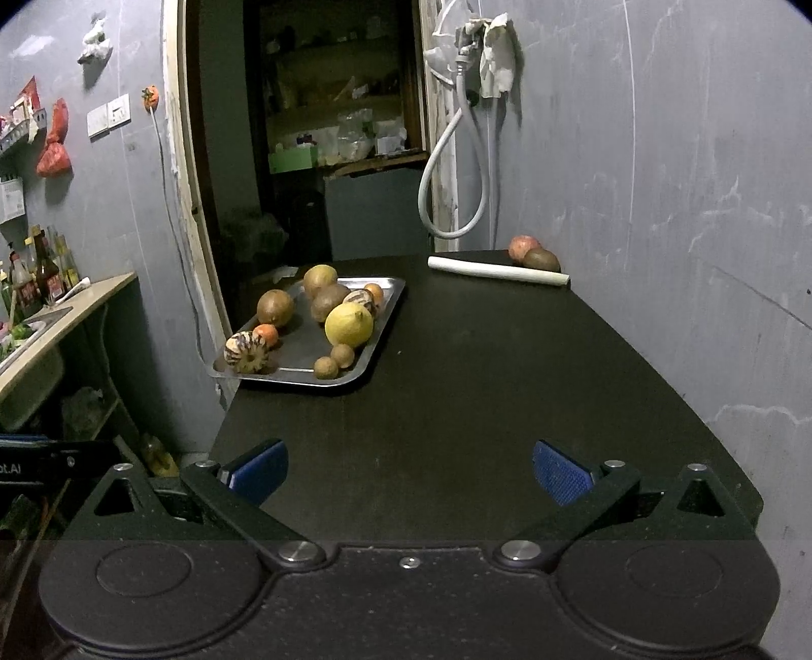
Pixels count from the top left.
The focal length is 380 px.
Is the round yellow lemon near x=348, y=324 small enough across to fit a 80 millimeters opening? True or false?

true

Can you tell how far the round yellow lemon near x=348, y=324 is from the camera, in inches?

~16.4 inches

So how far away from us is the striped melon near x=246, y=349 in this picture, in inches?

~15.5 inches

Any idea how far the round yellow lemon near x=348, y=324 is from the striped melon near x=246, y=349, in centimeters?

~11.8 centimeters

